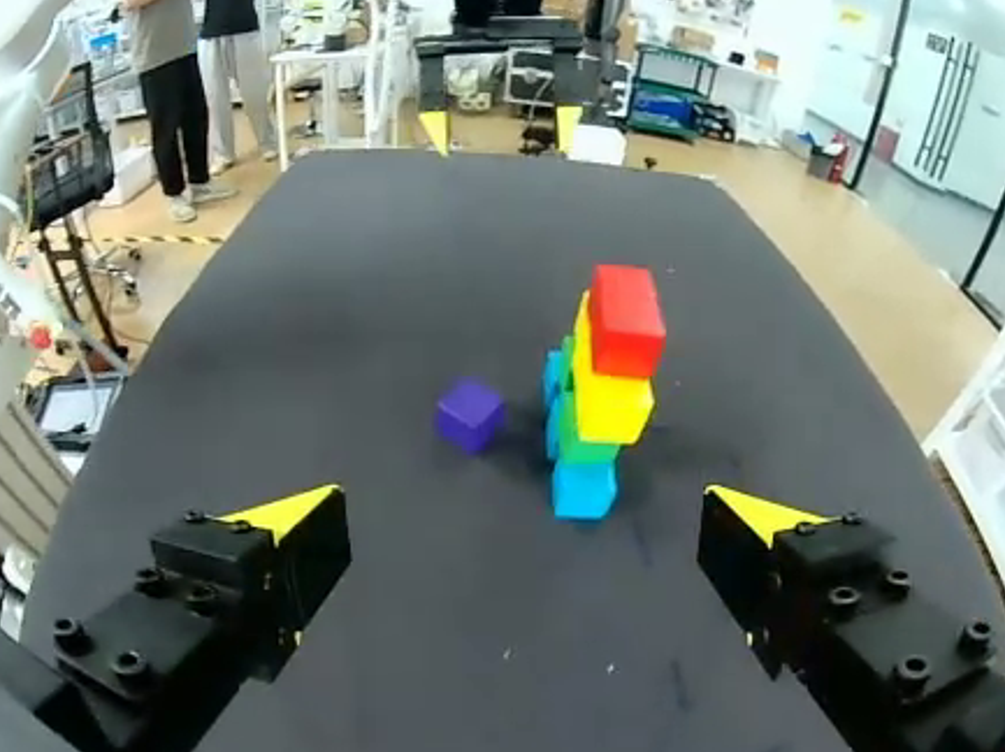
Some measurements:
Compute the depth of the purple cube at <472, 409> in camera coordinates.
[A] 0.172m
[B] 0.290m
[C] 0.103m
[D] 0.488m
B
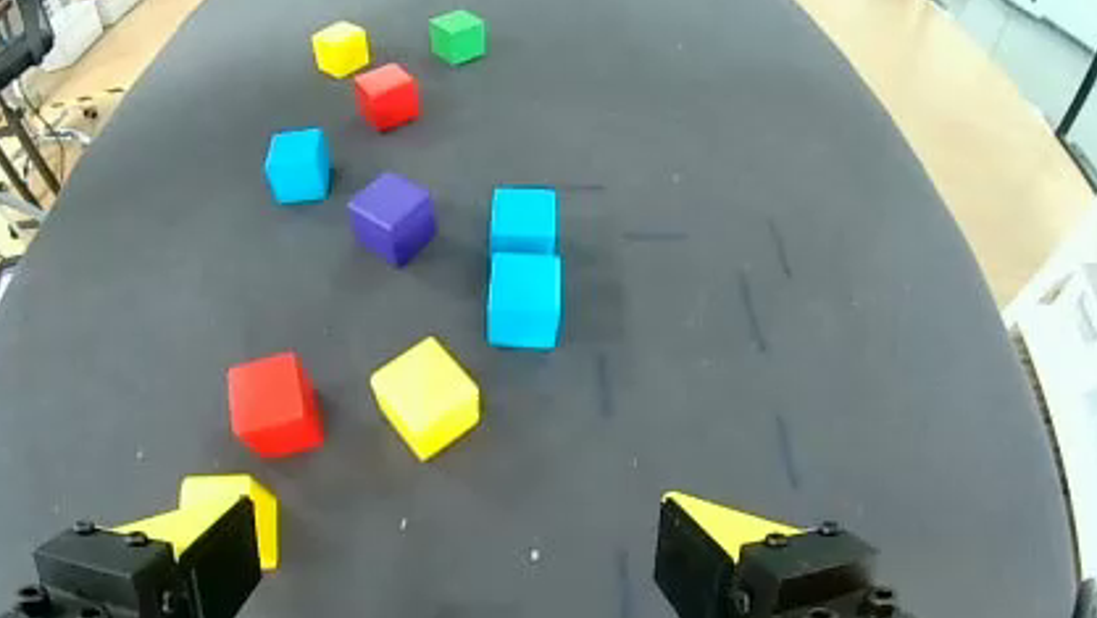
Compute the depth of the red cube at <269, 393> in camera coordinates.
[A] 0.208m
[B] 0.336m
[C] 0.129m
A
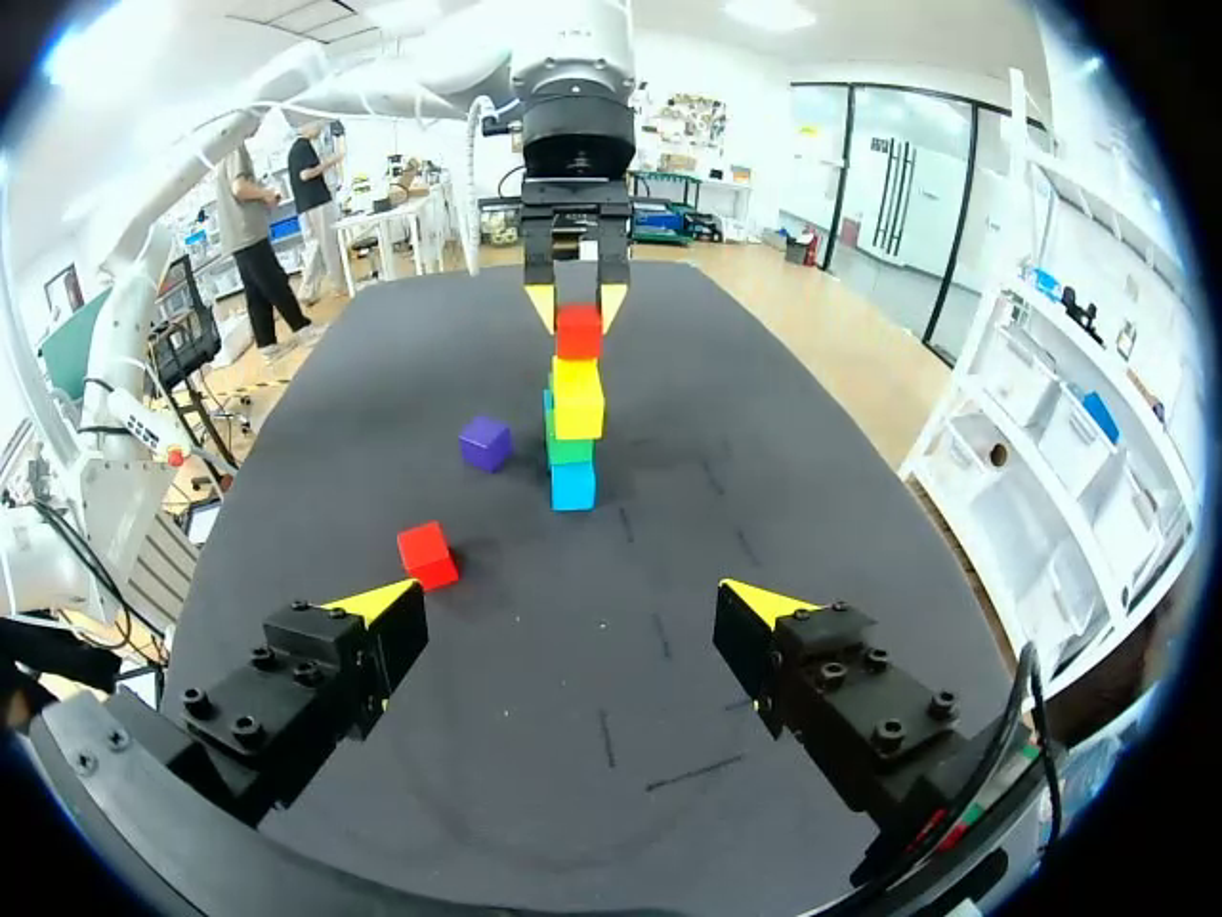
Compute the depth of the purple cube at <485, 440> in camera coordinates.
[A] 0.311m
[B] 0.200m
A
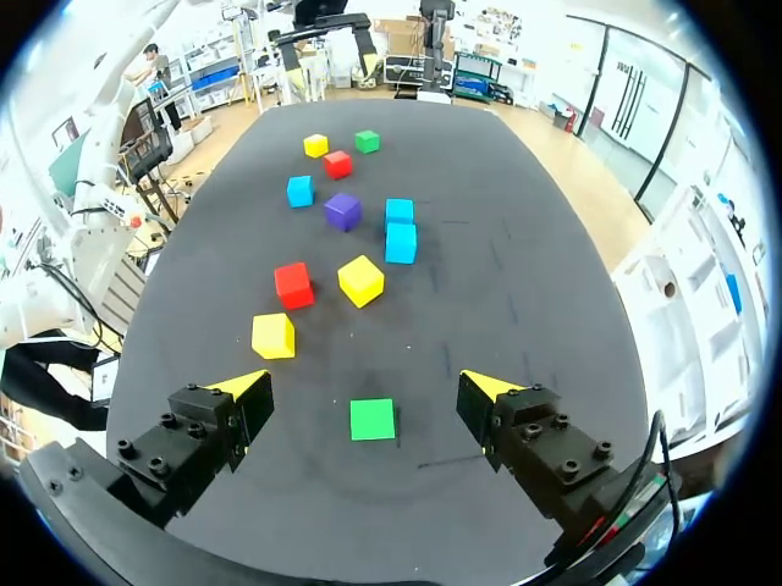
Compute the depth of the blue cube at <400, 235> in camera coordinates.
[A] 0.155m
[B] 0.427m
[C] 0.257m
C
